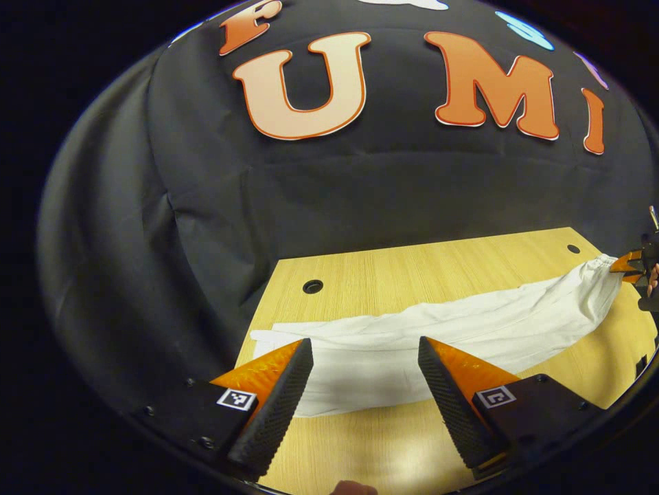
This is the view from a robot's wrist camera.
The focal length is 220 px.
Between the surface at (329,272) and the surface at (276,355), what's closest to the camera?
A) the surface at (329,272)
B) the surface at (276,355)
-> B) the surface at (276,355)
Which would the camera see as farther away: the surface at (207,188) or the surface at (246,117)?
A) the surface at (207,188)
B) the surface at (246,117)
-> A) the surface at (207,188)
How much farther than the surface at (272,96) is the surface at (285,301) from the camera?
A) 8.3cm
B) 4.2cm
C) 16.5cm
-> C) 16.5cm
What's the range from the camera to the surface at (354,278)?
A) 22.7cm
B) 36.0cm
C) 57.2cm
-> C) 57.2cm
